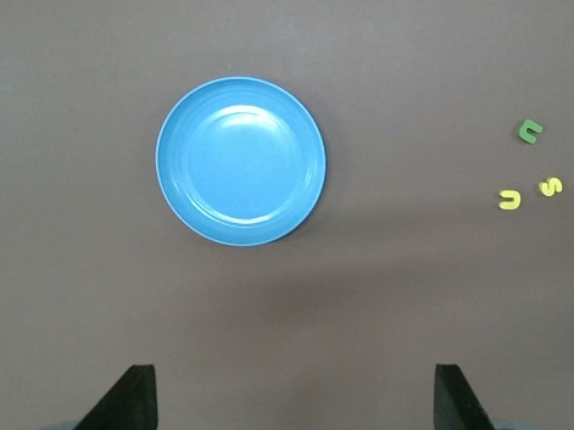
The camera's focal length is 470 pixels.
How far is point [34, 149] from where the picture was taken? Use cm. Format: JSON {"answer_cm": 59.5}
blue plate visible? Format: JSON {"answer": true}
Give me the depth of point [527, 177]. Use cm. Format: JSON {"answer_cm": 55.1}
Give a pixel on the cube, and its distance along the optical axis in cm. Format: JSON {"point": null, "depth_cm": null}
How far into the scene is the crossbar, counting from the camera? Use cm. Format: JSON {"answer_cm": null}
